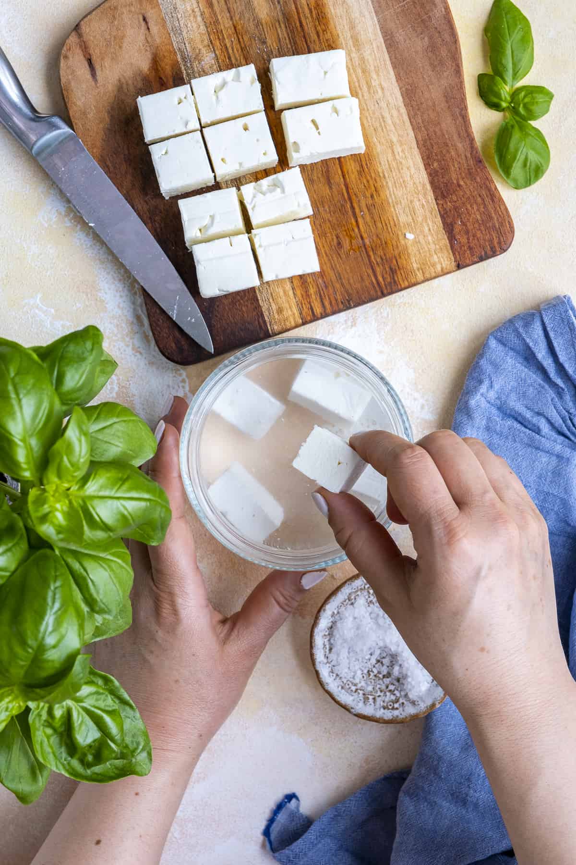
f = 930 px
Operator: How much jaw opening does the glass bowl require in centimeters? Roughly is fine. Don't use digits.
Robot: Twelve centimetres
Operator: How long do you think the cubed white cheese near (328, 393) is in centimeters? Roughly is fine. Don't use digits.
Robot: Four centimetres
